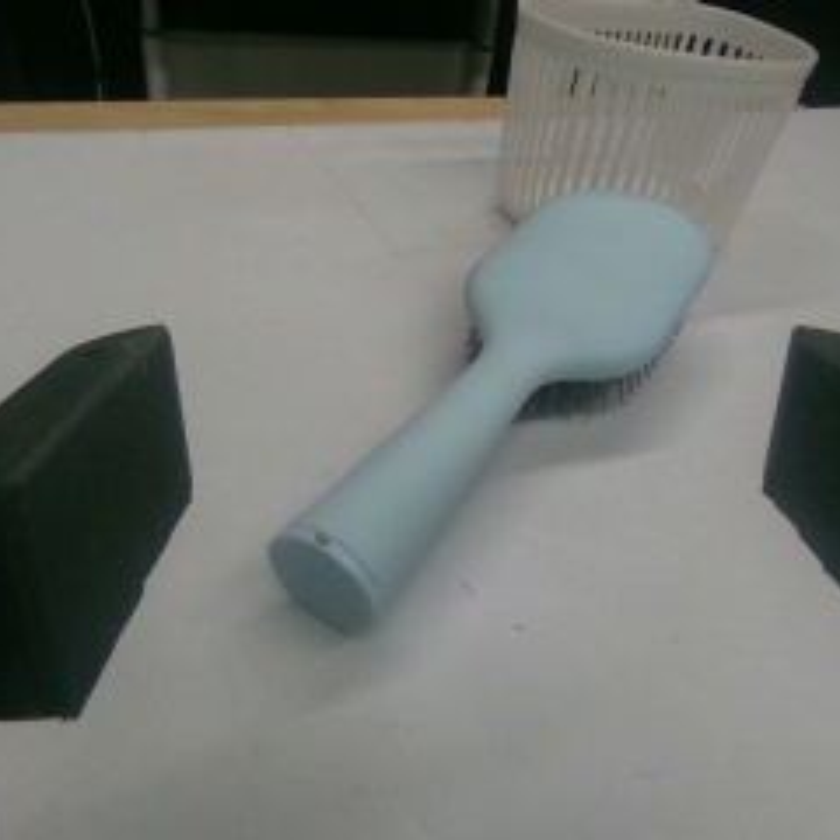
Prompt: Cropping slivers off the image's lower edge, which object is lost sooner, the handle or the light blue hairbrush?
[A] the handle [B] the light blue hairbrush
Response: [A]

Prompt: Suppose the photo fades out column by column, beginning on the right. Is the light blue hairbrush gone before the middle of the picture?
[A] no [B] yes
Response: [B]

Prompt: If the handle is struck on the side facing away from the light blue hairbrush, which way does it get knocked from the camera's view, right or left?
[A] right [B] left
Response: [A]

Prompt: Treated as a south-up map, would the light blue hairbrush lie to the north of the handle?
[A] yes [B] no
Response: [B]

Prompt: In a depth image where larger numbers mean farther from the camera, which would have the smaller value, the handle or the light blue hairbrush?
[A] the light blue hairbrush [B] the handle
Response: [B]

